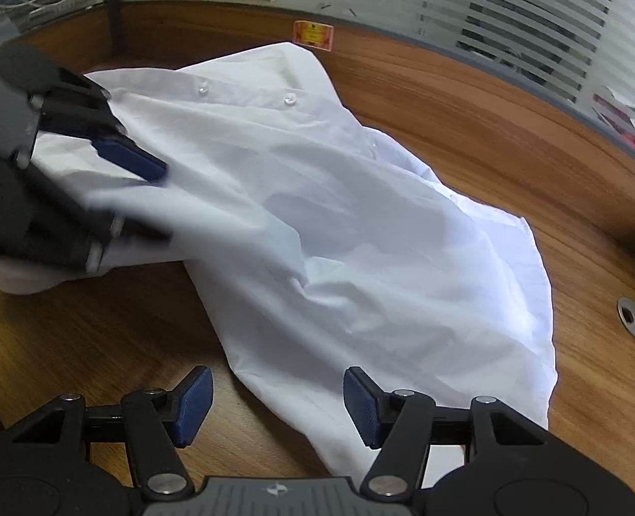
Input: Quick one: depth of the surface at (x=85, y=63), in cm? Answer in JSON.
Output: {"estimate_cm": 59.6}
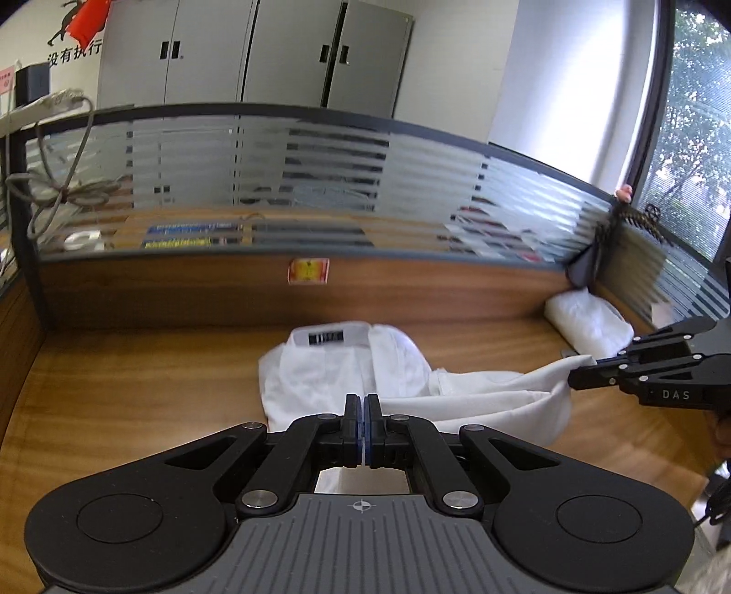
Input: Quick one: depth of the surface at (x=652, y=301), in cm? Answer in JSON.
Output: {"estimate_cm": 55.5}
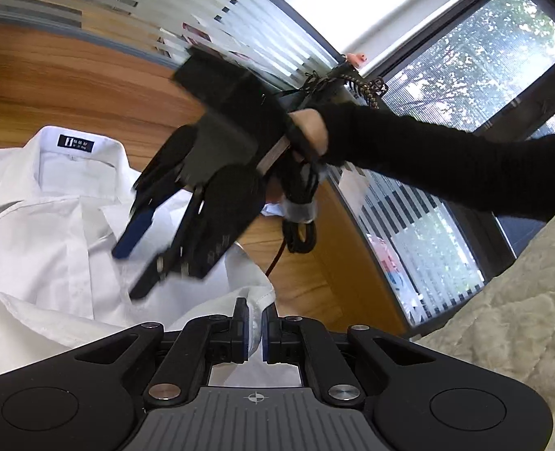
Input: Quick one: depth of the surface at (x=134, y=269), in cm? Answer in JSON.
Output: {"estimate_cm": 30.9}
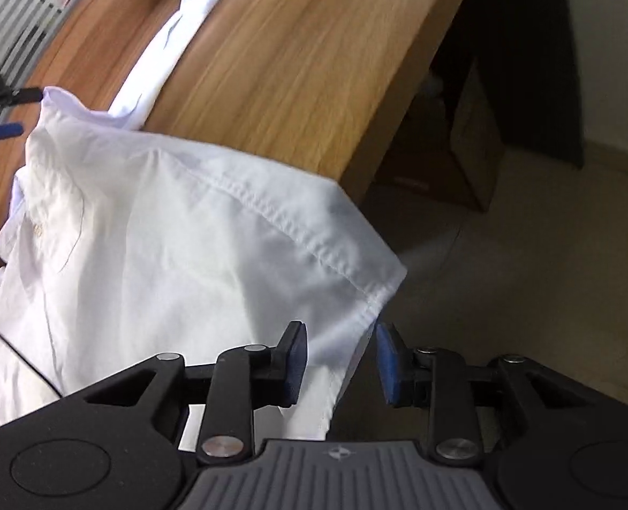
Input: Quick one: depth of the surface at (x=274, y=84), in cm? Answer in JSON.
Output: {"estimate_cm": 24.6}
